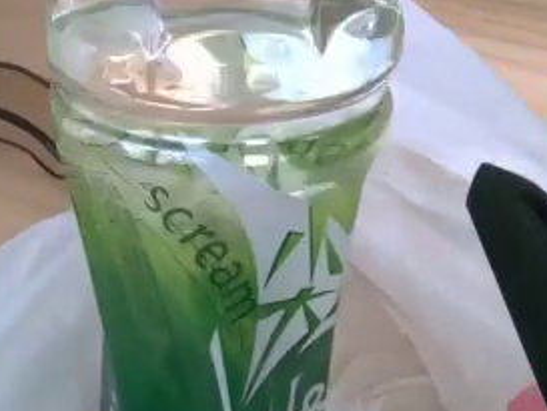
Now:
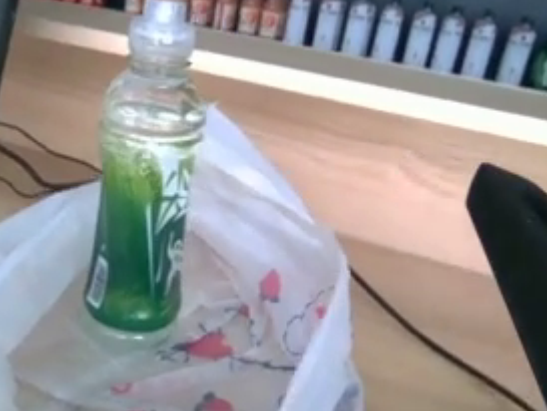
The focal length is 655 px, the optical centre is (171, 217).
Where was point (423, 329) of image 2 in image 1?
out of view
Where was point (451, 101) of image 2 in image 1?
out of view
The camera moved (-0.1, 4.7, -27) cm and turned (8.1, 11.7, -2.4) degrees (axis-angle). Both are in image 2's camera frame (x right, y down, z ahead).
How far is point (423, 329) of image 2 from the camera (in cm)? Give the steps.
In image 1: out of view, so can't triangulate
Depth by eye ≈ 48.6 cm
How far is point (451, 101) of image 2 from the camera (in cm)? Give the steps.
In image 1: out of view, so can't triangulate
Depth by eye ≈ 50.2 cm
